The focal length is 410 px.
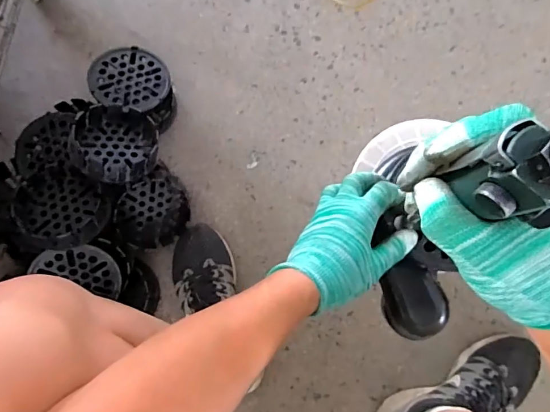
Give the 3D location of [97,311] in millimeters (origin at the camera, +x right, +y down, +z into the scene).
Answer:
(-141, 84, 325)

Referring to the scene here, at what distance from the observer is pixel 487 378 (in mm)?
640

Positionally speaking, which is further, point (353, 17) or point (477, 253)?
point (353, 17)

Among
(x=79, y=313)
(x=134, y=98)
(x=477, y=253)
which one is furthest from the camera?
(x=134, y=98)

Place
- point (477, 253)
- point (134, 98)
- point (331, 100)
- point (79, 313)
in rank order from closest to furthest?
point (477, 253) < point (79, 313) < point (134, 98) < point (331, 100)

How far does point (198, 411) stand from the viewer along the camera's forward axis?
0.242 metres

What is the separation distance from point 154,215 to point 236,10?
41.3 centimetres

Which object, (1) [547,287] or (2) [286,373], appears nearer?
(1) [547,287]

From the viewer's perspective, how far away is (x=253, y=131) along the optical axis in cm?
76.4

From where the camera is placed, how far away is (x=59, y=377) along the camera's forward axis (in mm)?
255

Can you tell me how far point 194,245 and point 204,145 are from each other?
0.189 metres

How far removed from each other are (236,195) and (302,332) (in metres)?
0.270

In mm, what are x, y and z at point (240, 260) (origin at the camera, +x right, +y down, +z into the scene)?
(-62, 98, 741)

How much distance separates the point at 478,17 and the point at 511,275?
0.708 meters

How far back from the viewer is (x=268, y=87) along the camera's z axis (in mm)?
775

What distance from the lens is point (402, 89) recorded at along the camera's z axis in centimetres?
75.0

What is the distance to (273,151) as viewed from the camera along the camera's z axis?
2.478ft

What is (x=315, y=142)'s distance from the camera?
29.68 inches

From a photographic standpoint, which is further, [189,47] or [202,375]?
[189,47]

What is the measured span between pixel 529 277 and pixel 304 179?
1.738ft

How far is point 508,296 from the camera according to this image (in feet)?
0.799

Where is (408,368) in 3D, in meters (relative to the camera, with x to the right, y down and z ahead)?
(0.230, 0.279, 0.709)

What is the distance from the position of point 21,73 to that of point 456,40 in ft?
2.614
